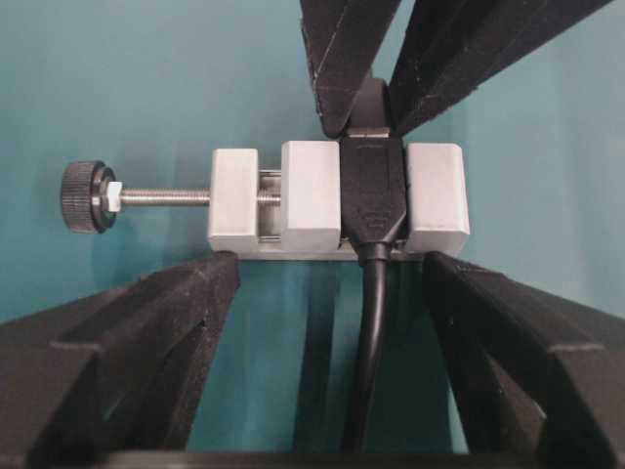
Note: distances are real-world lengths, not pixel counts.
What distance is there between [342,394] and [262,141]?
7.7cm

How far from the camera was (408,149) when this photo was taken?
159mm

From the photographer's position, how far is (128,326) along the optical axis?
9.3 cm

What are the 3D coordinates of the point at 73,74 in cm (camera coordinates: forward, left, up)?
(19.5, 7.2, 4.9)

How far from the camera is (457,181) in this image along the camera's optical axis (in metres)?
0.155

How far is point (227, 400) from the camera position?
0.157 metres

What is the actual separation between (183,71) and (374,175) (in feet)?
0.254

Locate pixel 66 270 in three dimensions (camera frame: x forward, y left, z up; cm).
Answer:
(17.0, 6.4, -1.1)

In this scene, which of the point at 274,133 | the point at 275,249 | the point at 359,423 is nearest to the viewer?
the point at 359,423

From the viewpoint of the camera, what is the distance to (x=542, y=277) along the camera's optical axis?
17.1cm

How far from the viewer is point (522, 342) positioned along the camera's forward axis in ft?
0.316

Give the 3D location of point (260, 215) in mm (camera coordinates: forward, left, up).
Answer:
(163, 11, 4)

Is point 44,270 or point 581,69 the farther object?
point 581,69

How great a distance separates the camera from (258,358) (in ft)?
0.529

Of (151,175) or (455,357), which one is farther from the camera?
(151,175)

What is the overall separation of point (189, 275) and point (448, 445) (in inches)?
3.07

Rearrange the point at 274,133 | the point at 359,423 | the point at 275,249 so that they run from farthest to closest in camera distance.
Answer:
the point at 274,133
the point at 275,249
the point at 359,423

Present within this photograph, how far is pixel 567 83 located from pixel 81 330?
0.169 meters

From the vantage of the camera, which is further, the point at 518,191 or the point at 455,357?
the point at 518,191

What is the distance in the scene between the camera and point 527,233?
0.578 feet

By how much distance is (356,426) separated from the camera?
144 mm

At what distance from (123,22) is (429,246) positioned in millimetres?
125

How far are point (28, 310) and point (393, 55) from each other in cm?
13.3
